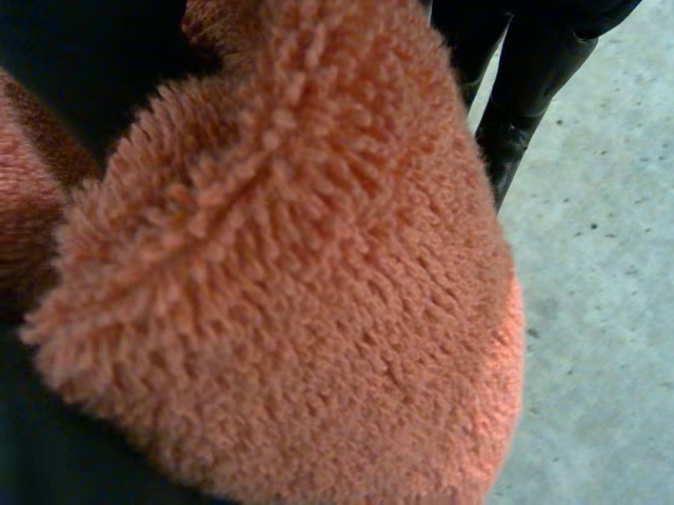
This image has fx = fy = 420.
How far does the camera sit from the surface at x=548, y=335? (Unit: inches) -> ~17.6 in
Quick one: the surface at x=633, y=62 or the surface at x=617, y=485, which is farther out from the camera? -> The surface at x=633, y=62
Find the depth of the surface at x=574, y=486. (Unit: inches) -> ~16.3 in
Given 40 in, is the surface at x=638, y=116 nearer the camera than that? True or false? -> True
